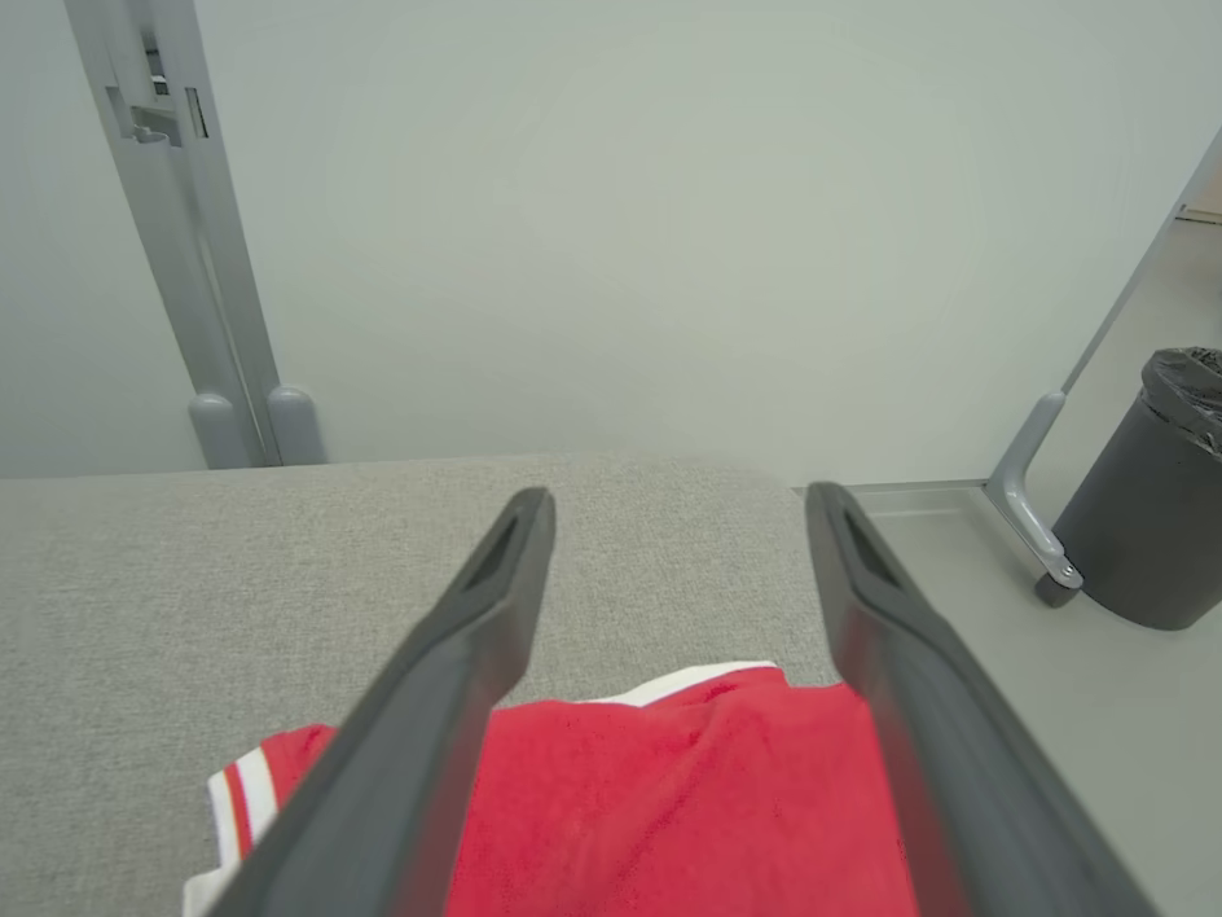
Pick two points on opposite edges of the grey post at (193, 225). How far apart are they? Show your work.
True size ~ 8.1 cm
Edges: (141, 241), (239, 212)
Size in pixels = sqrt((239 - 141)**2 + (241 - 212)**2) = 102 px
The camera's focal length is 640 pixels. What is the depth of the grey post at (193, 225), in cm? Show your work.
Depth = focal length * true size / size in pixels = 640 * 8.1 / 102 = 50.8 cm
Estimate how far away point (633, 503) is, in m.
0.403
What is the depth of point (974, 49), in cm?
60.5
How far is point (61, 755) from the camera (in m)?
0.223
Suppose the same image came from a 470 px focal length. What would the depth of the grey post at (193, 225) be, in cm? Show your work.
Depth = focal length * true size / size in pixels = 470 * 8.1 / 102 = 37.3 cm
